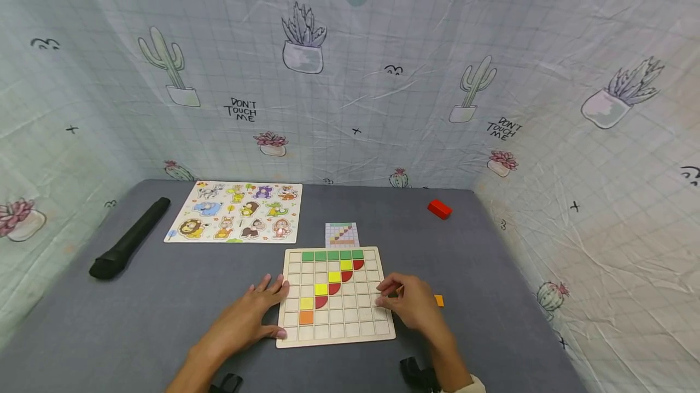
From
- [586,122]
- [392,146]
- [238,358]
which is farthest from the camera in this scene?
[392,146]

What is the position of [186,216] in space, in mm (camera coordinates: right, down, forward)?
(-423, 50, 653)

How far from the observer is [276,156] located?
2.307 feet

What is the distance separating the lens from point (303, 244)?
0.622 m

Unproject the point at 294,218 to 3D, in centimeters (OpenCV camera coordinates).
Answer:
(-15.6, 5.9, 68.0)

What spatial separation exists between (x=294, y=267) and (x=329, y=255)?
85mm

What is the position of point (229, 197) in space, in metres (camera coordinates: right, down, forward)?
(-0.341, -0.002, 0.710)

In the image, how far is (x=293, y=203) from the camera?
28.25 inches

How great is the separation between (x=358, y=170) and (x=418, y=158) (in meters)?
0.174

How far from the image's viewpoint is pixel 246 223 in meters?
0.655

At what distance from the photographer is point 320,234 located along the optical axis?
0.652 meters

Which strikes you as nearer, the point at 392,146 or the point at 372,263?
the point at 372,263

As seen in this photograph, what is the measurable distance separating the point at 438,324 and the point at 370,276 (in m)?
0.196

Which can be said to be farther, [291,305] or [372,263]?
[372,263]

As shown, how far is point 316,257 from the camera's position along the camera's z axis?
23.67 inches

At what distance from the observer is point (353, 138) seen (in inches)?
25.83

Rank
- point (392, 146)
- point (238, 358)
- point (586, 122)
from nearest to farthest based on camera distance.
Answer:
point (238, 358)
point (586, 122)
point (392, 146)

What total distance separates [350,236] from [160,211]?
48.5cm

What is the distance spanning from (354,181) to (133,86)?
56.5cm

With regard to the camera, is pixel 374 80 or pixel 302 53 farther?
pixel 374 80

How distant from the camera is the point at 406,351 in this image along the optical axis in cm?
47.5

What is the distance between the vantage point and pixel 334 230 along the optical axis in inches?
26.28

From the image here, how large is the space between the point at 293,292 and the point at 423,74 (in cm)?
56.8
